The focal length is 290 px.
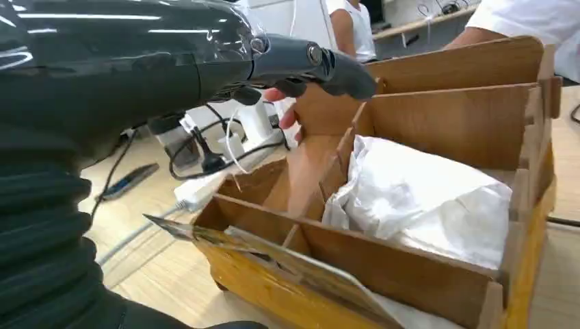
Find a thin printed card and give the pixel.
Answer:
(287, 263)

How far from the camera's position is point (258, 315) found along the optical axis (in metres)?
0.22

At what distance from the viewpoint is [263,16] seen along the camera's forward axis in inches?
17.51

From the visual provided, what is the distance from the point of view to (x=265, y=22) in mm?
449

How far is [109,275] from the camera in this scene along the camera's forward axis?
32.5cm
